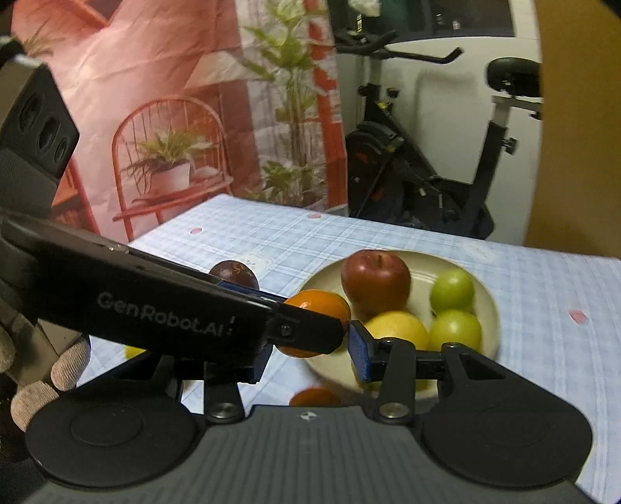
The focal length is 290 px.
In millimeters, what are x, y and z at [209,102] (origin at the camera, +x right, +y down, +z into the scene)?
(-337, -523, 847)

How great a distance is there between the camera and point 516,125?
80.5 centimetres

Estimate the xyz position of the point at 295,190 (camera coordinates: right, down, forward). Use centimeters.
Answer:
(-5.3, -26.7, 116.4)

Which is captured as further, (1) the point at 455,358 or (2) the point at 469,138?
(2) the point at 469,138

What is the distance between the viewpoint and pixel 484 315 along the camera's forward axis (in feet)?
0.755

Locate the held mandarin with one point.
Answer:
[324,306]

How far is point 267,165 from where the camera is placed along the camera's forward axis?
106.0 cm

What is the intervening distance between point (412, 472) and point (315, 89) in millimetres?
1198

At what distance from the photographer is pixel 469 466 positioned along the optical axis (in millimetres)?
34

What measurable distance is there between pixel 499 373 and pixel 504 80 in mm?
811

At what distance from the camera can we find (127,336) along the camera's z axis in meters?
0.055

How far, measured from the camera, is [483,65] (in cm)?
80.1

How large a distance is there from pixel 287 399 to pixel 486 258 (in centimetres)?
30.6

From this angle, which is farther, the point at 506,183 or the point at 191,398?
the point at 506,183

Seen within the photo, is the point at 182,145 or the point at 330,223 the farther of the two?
the point at 182,145

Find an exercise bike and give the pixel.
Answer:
(427, 175)

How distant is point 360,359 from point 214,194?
3.279 ft

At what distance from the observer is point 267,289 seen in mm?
341

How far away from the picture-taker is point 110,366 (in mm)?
244
